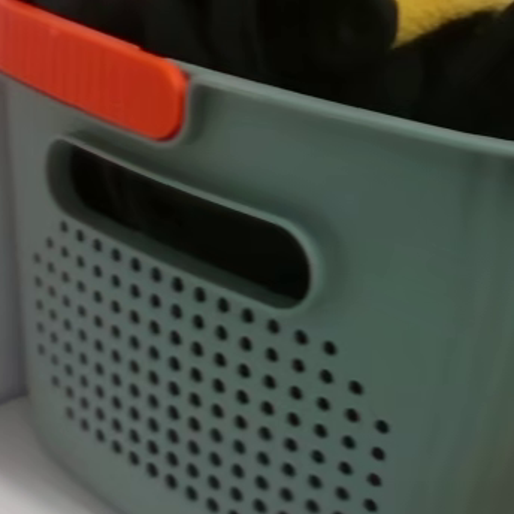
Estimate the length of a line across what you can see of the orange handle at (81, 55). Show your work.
Actual span ≈ 2.6 cm
Endpoints: (59, 101), (94, 29)
Apparent span = √((94 − 59)² + (101 − 29)²) = 80 px
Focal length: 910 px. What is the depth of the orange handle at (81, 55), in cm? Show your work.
Depth = focal length × actual span / apparent span = 910 × 2.6 / 80 = 29.6 cm
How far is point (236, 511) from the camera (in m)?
0.323
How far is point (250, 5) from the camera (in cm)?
27.8
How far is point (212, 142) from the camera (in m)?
0.258
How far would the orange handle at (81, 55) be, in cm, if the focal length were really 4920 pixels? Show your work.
Depth = focal length × actual span / apparent span = 4920 × 2.6 / 80 = 159.9 cm
